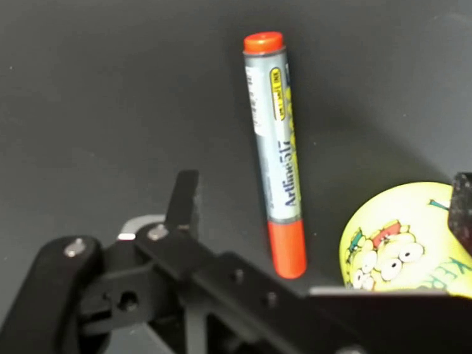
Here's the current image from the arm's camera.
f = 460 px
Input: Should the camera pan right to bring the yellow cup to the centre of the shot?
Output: yes
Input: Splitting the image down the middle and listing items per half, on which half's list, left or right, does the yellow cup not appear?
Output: left
